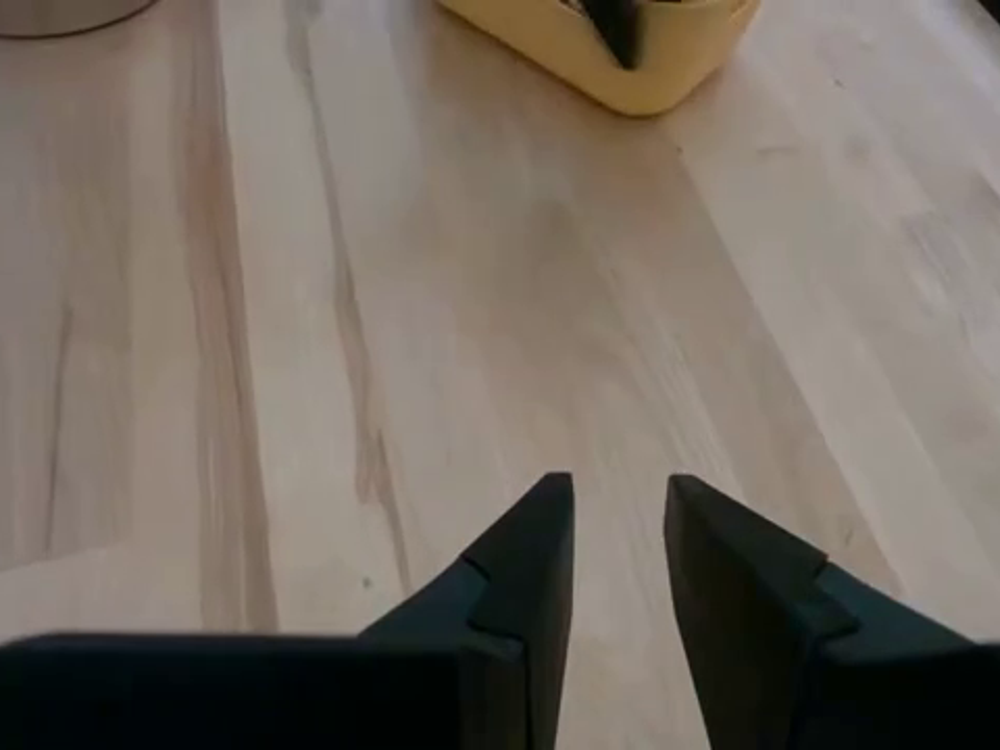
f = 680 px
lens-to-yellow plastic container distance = 349mm
